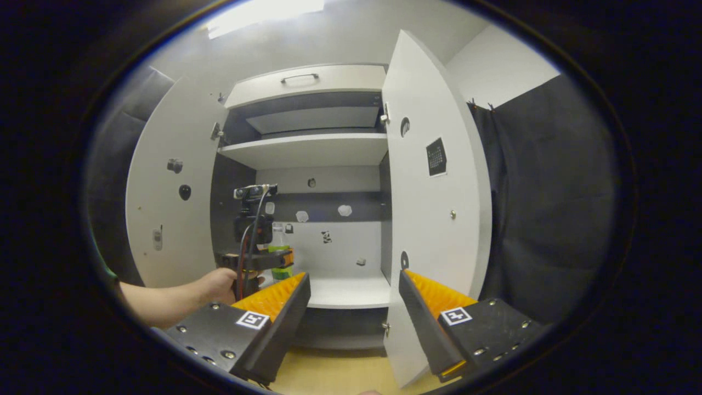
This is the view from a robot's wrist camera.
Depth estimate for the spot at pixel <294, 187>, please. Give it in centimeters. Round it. 62 centimeters from the camera.
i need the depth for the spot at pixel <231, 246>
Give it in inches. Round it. About 18 inches.
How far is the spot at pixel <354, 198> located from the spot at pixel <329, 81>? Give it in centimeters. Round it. roughly 45 centimeters
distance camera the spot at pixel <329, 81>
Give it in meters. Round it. Somewhere near 0.38 meters.
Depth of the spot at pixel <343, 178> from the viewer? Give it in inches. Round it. Somewhere near 25 inches.
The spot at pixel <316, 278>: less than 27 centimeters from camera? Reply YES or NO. NO.
